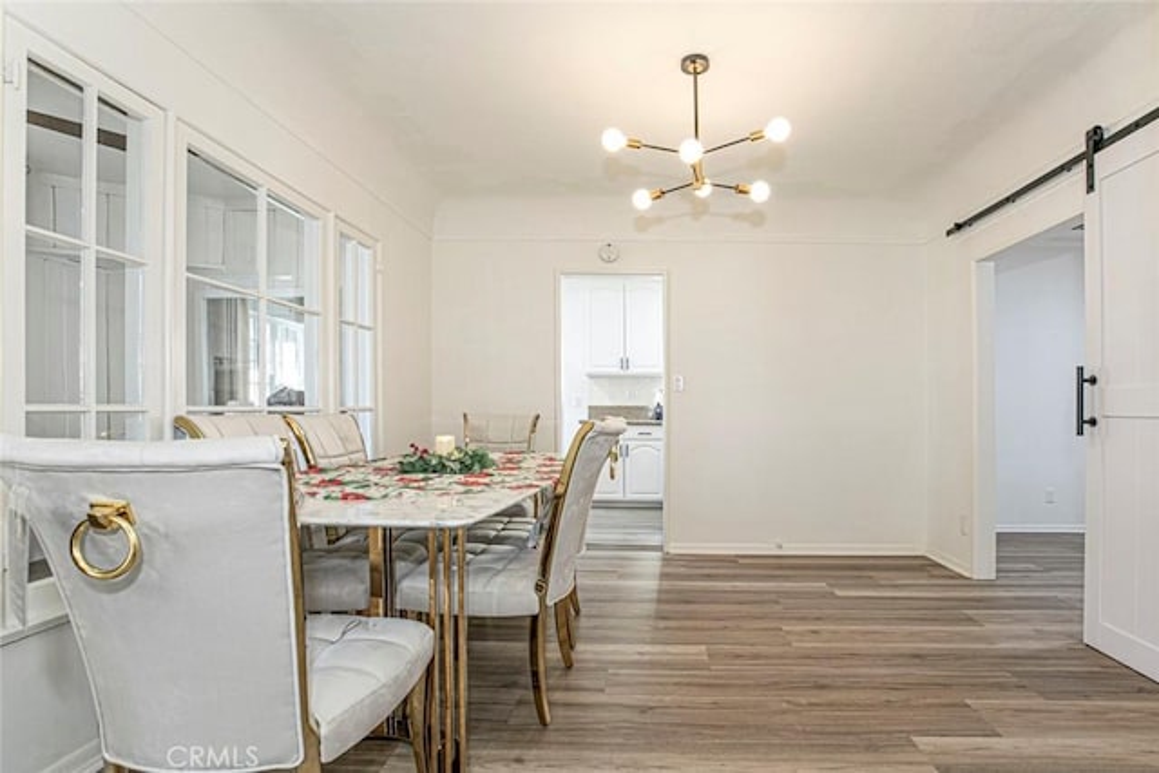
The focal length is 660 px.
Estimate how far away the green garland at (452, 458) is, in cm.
242.1
